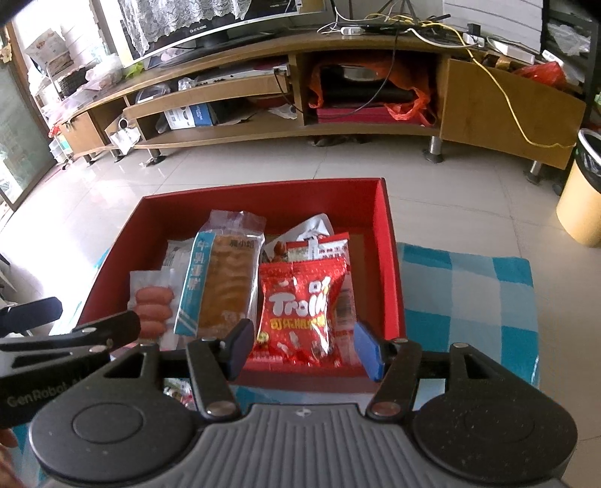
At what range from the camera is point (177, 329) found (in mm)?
209

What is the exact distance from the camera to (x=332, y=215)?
296mm

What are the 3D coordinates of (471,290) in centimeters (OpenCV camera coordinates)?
(16.9, 2.9, 24.4)

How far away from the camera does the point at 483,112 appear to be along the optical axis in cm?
52.4

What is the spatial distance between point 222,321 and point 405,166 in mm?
759

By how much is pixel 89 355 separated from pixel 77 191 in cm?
167.4

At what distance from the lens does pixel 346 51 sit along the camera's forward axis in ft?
2.05

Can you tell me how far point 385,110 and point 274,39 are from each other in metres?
0.41

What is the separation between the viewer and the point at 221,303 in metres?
0.23

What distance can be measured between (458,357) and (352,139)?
93.0cm

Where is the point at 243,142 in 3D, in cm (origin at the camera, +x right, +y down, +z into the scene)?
(-23.1, -46.4, 100.3)

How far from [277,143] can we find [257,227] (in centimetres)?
77.0

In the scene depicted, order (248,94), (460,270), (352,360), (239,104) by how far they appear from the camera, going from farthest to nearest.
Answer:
(239,104), (248,94), (460,270), (352,360)

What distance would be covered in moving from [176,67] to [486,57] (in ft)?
3.05

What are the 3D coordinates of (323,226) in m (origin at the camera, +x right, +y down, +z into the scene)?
(0.021, -0.037, 0.289)

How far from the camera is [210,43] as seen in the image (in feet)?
2.64

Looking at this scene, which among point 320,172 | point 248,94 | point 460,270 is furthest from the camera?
point 320,172

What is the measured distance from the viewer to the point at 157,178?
98.6cm

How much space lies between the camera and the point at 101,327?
0.348 feet

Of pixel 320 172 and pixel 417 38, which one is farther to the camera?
pixel 320 172

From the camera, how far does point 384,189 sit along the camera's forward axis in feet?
0.81

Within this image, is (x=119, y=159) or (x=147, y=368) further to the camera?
(x=119, y=159)
